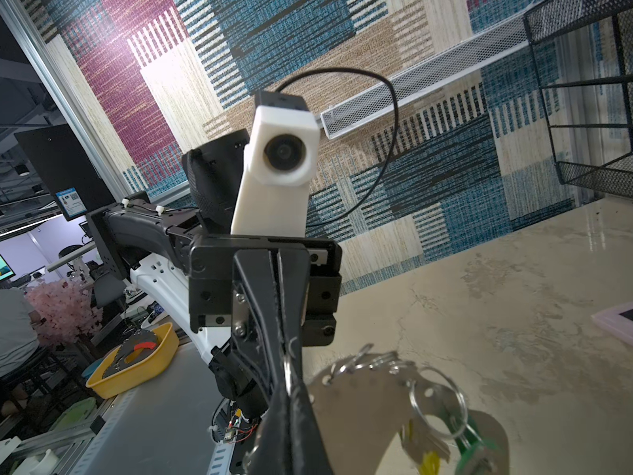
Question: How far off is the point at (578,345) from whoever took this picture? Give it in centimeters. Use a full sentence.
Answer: From where the picture was taken, the point at (578,345) is about 38.1 cm away.

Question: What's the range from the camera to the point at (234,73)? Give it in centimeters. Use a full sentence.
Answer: The estimated depth of the point at (234,73) from the camera is 58.2 cm.

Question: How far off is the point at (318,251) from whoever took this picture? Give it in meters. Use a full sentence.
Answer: The camera sees the point at (318,251) at a depth of 0.186 m.

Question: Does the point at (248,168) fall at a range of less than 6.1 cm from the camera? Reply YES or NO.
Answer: NO.

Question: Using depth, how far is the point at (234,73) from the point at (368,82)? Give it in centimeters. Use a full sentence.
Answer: Taking depth into account, the point at (234,73) and the point at (368,82) are 29.7 cm apart.

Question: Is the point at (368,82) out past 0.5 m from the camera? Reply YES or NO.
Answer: YES.

